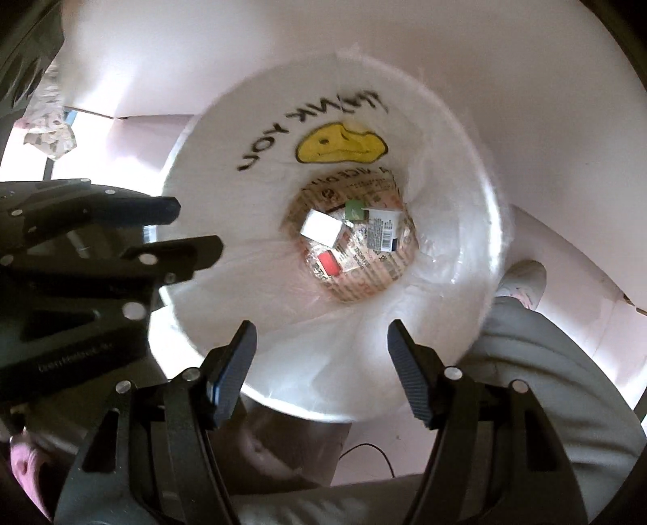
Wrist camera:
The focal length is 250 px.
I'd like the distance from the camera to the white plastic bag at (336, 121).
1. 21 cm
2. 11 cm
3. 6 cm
1
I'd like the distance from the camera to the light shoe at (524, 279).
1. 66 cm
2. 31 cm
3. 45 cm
2
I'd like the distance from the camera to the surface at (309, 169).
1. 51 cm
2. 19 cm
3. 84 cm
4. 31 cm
4
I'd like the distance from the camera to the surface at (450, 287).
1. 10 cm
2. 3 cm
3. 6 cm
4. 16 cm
4
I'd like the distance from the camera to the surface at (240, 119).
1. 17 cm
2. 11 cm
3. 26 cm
1
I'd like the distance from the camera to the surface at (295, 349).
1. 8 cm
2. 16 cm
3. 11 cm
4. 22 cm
4
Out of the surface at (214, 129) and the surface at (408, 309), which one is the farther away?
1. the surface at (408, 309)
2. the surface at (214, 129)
1
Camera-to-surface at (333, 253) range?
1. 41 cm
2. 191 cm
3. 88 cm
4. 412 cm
1
